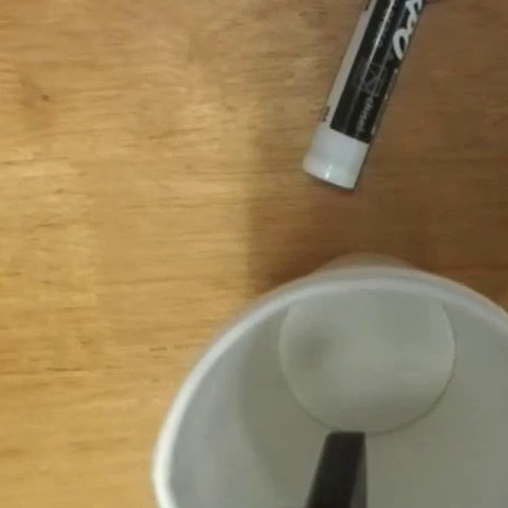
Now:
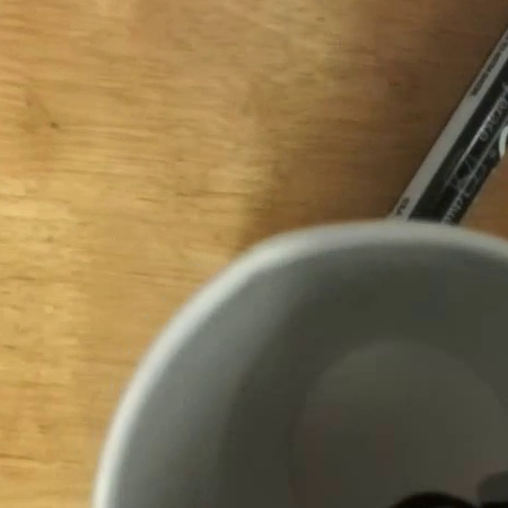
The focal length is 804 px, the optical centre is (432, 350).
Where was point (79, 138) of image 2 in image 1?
[66, 105]
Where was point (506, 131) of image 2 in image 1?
[398, 35]
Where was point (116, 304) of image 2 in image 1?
[121, 235]
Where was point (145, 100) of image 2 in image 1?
[110, 65]
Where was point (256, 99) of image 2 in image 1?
[196, 48]
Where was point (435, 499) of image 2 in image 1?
on the gripper
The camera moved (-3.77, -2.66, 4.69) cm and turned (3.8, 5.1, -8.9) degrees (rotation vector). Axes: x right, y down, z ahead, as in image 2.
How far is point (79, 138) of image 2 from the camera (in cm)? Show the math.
In image 1: (66, 105)
Lens distortion: small
With the camera's turn undone = (66, 105) rotated by (-3.8, -5.1, 8.9) degrees = (25, 93)
Parallax in x = 25 - 79 = -54 px
Pixels from centre = 25 - 432 = -407 px
Depth = (focal length * move right - pixels from centre * move ahead) / parallax = (804 * (-3.77) - (-407) * 4.69) / (-54) = (-3031.08 - (-1908.83)) / (-54) = -1122.25 / (-54) = 20.8 cm
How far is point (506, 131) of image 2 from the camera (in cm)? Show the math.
In image 1: (398, 35)
Lens distortion: small
With the camera's turn undone = (398, 35) rotated by (-3.8, -5.1, 8.9) degrees = (372, 87)
Parallax in x = 372 - 506 = -134 px
Pixels from centre = 372 - 432 = -60 px
Depth = (focal length * move right - pixels from centre * move ahead) / parallax = (804 * (-3.77) - (-60) * 4.69) / (-134) = (-3031.08 - (-281.4)) / (-134) = -2749.68 / (-134) = 20.5 cm
